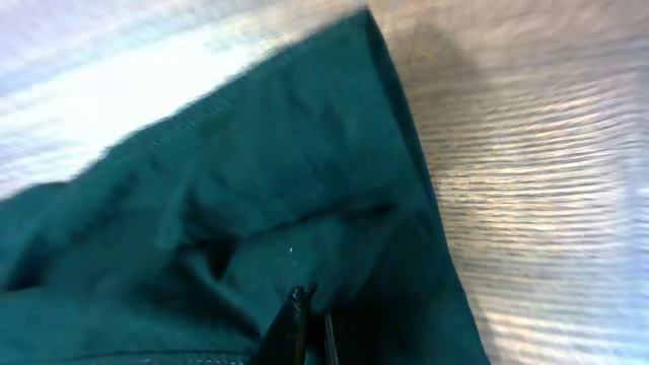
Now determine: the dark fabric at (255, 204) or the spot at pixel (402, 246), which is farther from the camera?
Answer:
The dark fabric at (255, 204).
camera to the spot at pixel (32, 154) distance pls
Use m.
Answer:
0.192m.
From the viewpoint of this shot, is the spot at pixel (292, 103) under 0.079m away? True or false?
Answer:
False.
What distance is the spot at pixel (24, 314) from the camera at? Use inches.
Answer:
7.5in.
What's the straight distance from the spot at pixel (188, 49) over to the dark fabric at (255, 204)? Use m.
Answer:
0.076m.
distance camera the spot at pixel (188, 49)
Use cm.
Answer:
14.5cm.
